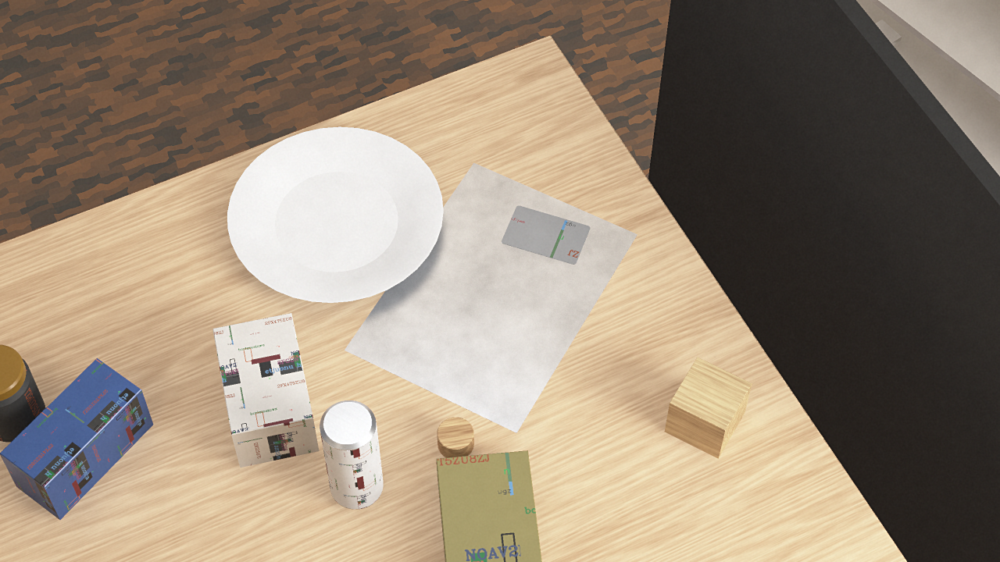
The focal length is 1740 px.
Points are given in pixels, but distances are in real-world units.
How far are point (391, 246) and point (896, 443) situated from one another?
640 millimetres

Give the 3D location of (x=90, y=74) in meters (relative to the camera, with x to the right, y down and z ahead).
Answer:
(-0.663, -0.334, 2.806)

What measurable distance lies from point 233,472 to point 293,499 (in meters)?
0.069

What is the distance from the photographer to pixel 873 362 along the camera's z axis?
2001mm

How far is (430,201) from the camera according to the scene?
74.96 inches

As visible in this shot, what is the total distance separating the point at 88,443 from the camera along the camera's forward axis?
1.677 metres

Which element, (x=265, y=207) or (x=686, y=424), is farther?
(x=265, y=207)

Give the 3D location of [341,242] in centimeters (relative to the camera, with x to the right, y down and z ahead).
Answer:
(-17.2, -4.2, 189.0)

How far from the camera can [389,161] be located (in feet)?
6.361

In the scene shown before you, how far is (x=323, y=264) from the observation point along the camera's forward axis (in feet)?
6.147

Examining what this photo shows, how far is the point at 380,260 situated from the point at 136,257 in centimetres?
26.5

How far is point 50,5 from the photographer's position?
2.888 m

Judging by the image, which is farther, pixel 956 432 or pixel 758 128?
pixel 758 128

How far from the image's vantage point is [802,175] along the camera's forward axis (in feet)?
6.512

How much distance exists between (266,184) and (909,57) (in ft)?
4.303

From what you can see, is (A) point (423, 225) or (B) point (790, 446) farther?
(A) point (423, 225)

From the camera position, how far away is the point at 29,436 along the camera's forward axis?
1679 millimetres
